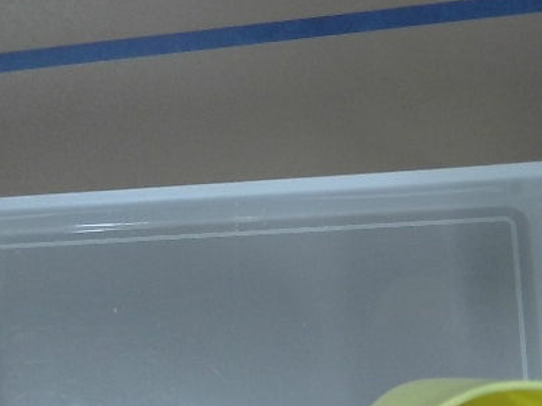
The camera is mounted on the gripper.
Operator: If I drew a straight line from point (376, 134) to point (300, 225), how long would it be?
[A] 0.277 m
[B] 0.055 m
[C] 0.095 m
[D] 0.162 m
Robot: B
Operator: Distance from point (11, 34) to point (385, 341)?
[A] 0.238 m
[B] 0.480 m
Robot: A
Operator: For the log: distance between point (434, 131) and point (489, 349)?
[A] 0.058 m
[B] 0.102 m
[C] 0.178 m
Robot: B
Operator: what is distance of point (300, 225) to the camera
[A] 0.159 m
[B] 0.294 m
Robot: B
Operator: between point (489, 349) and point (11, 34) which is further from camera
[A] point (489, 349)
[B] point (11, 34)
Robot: B
